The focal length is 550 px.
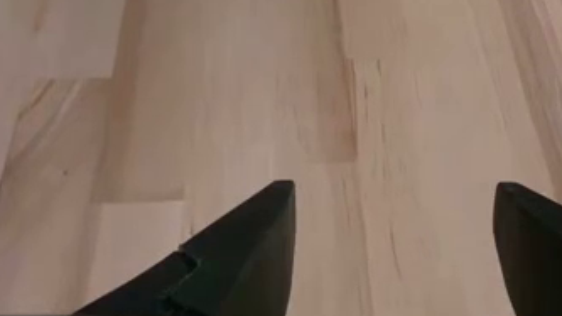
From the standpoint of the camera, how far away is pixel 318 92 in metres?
0.33

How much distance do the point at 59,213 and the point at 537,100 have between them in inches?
11.06

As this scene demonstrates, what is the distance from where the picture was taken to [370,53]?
1.117 ft

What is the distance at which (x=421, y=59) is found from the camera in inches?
13.31

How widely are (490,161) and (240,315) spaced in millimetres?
266

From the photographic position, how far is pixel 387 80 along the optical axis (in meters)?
0.33

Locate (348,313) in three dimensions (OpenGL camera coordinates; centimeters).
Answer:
(3.4, -7.5, -26.8)

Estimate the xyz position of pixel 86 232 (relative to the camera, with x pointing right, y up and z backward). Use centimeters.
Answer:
(-9.4, -3.6, -28.7)

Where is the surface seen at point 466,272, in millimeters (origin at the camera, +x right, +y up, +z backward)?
(96, -59, -276)

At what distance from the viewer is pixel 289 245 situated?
0.321 feet

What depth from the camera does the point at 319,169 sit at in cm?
30.2

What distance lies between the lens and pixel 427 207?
292 millimetres

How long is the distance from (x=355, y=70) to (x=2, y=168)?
0.20m

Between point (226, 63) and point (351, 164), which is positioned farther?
point (226, 63)

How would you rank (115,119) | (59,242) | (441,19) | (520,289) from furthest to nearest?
(441,19)
(115,119)
(59,242)
(520,289)

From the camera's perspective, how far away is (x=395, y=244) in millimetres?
283

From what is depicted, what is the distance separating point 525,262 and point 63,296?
9.32 inches

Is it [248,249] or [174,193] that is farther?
[174,193]

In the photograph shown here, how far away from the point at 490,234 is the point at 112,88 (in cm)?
22.8

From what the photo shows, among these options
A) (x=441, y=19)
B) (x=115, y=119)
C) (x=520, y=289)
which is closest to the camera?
(x=520, y=289)

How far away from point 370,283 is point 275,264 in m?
0.20

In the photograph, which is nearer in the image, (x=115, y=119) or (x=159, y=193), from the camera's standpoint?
(x=159, y=193)

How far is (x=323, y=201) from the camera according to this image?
0.29 metres
